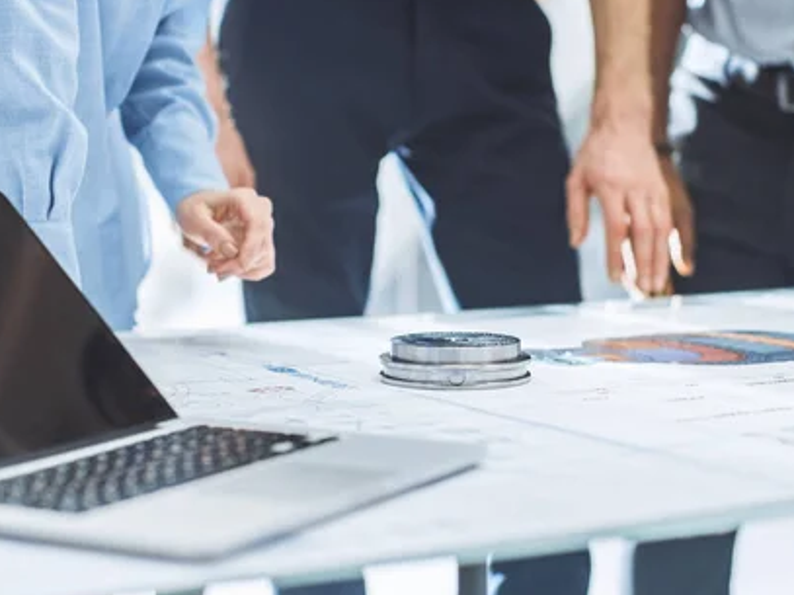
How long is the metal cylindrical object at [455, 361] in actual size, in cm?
around 11cm

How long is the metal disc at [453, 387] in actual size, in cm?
around 11cm

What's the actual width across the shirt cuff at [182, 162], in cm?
around 9cm

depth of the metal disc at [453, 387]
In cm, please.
around 161cm

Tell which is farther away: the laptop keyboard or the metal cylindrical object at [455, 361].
the metal cylindrical object

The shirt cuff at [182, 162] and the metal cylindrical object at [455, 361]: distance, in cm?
around 49cm

